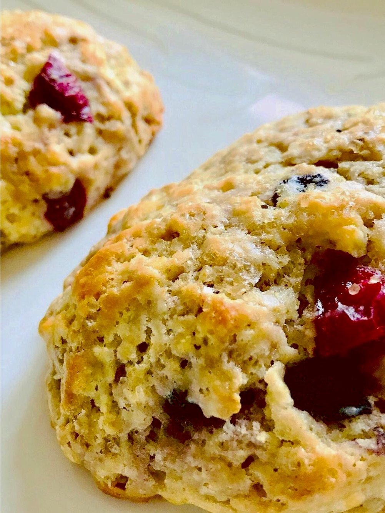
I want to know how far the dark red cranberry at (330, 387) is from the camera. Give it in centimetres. 11.6 centimetres.
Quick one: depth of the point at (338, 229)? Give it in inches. 4.8 inches.
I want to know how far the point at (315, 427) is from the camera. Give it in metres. 0.115 metres.
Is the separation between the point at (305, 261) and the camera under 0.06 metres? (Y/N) N.
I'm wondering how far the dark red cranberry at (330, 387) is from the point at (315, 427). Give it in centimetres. 0.6 centimetres.
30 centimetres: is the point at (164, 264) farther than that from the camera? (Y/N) N.
